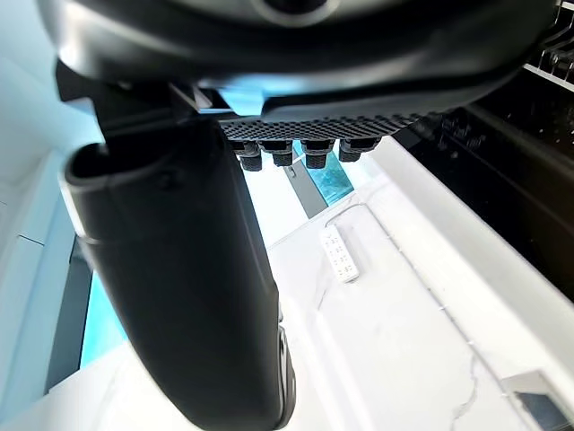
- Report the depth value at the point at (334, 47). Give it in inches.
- 1.7 in
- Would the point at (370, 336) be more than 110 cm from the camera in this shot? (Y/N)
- N
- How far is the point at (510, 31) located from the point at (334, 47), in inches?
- 1.1 in
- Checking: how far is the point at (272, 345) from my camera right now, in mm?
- 73 mm
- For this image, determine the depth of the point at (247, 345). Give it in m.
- 0.065 m
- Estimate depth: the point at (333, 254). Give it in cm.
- 92.1 cm
